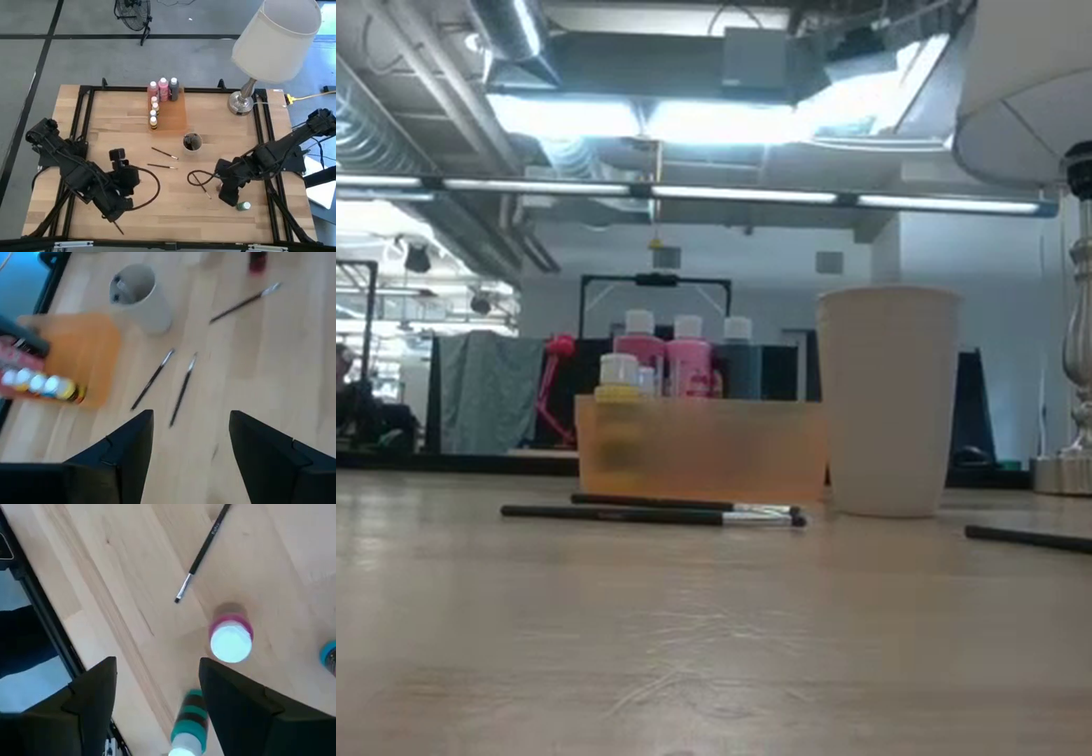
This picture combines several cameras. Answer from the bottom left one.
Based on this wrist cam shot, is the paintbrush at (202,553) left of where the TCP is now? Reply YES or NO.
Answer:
NO
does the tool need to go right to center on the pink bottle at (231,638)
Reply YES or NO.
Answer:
YES
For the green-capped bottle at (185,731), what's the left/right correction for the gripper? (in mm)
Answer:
Should be 33 mm right.
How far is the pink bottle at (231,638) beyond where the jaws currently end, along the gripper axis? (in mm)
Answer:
It's 47 mm.
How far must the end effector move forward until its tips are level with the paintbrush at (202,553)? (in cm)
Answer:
The paintbrush at (202,553): 15.5 cm.
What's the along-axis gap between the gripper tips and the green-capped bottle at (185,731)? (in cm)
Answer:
6.8 cm.
